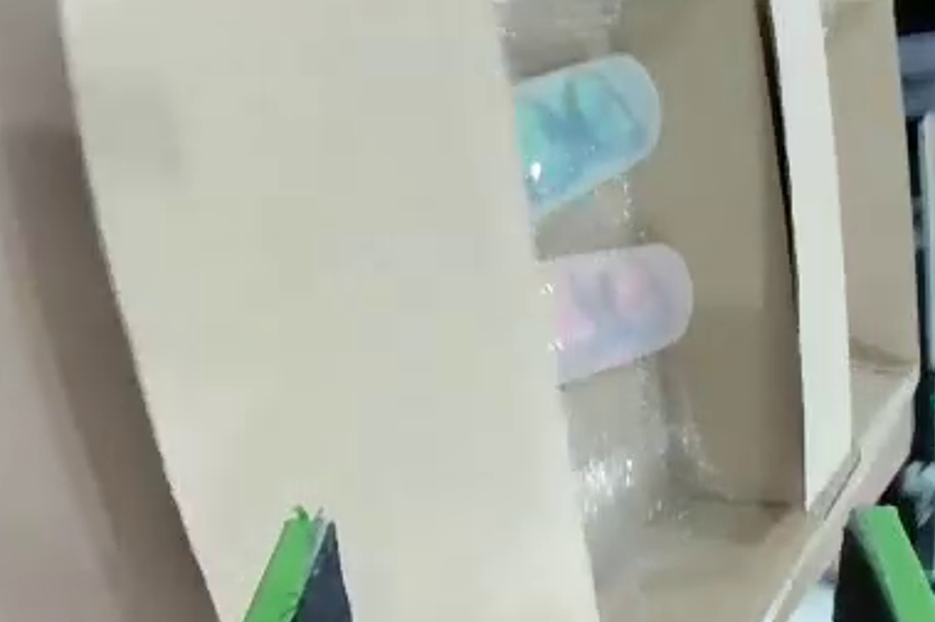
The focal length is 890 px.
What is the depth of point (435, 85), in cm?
26.1
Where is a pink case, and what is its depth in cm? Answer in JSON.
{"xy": [617, 312], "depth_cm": 47.4}
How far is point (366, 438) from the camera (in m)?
0.258
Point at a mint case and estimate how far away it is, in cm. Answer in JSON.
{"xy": [588, 127], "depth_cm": 43.4}
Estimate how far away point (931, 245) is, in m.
2.098
